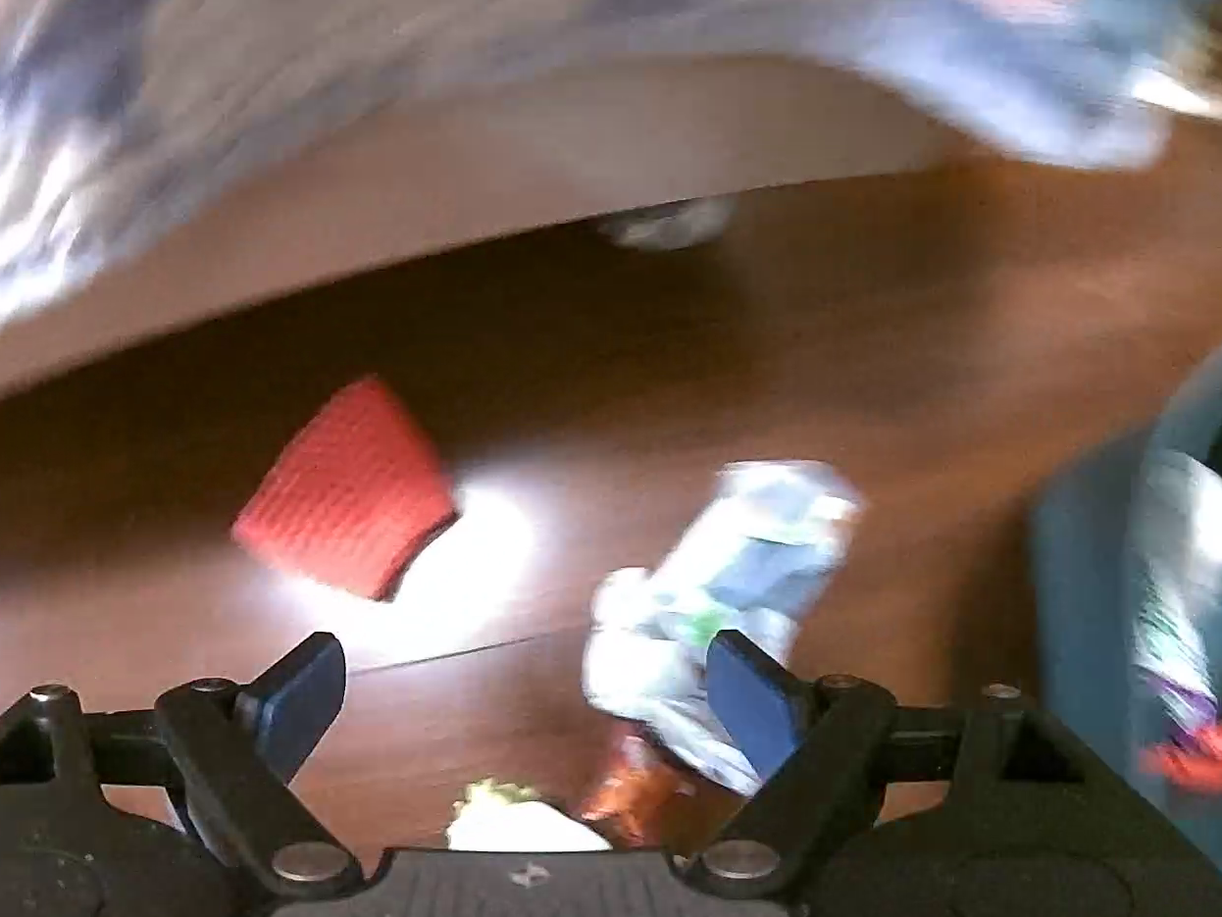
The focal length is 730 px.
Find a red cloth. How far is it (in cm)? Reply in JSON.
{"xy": [351, 499], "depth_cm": 35.6}
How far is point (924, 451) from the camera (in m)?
0.37
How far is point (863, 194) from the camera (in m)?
0.39
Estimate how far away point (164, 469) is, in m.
0.37
